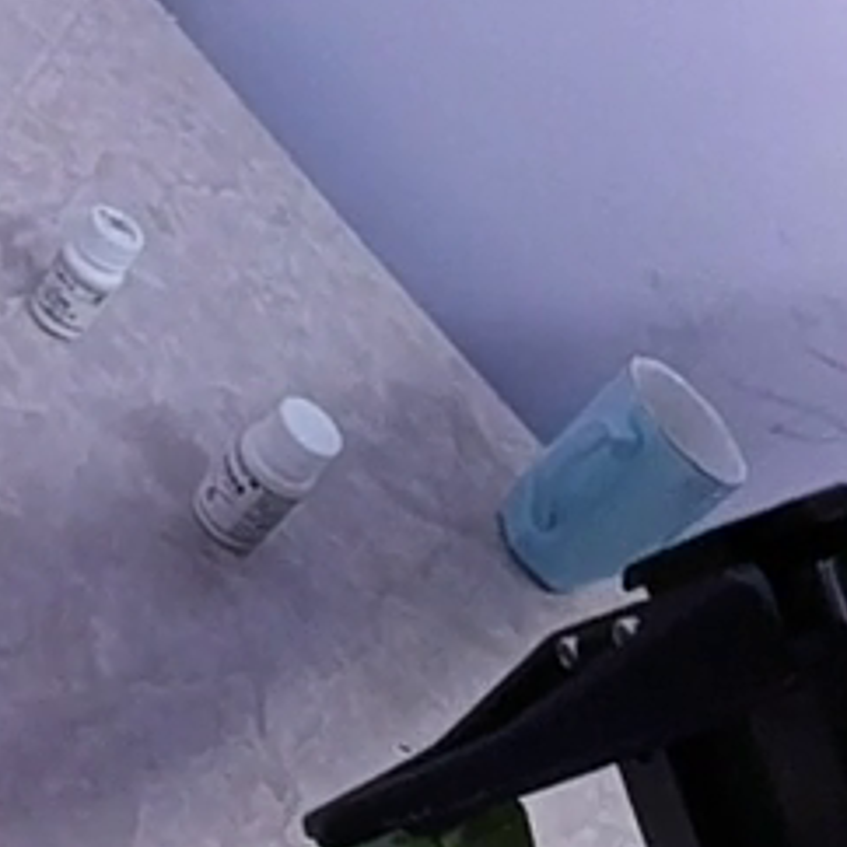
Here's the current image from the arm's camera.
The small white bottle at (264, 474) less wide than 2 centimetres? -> Nope.
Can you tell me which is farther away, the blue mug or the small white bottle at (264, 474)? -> blue mug
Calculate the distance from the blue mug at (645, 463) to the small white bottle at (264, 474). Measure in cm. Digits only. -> 20.1
